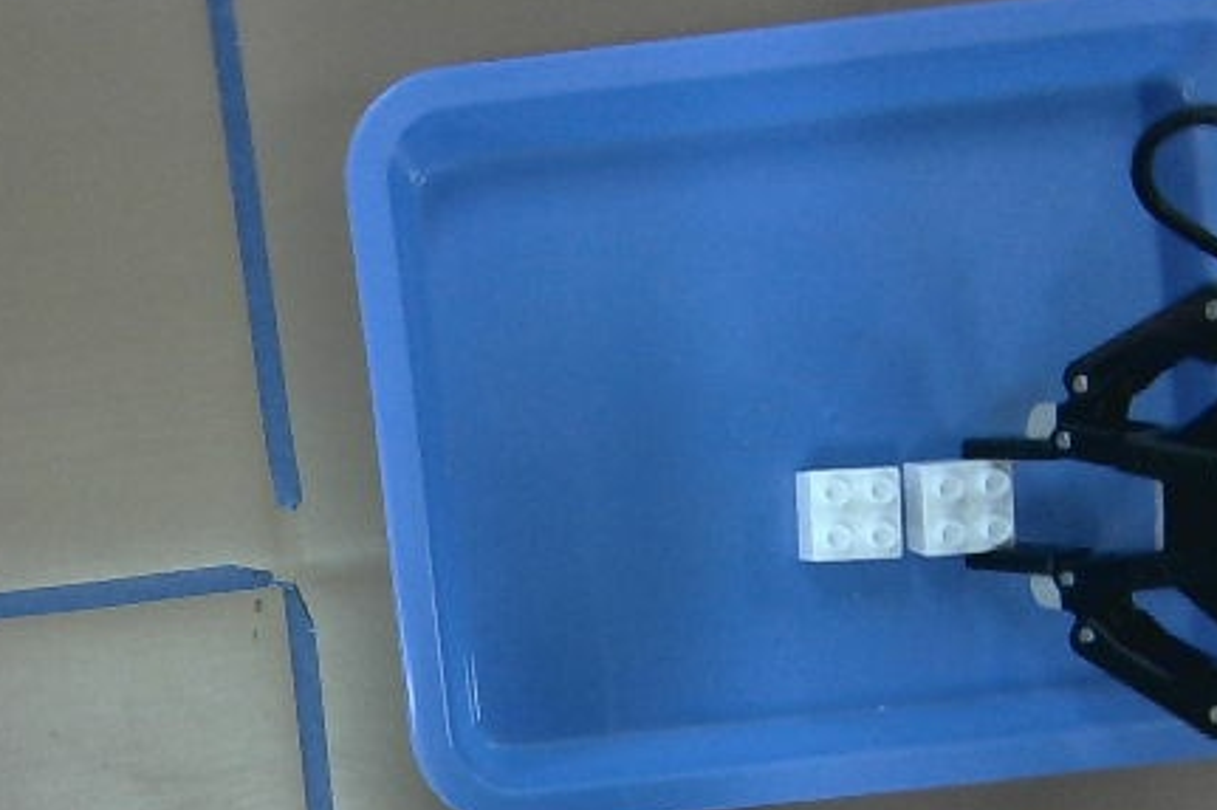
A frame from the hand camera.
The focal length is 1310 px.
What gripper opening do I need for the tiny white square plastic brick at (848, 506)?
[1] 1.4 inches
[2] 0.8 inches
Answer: [1] 1.4 inches
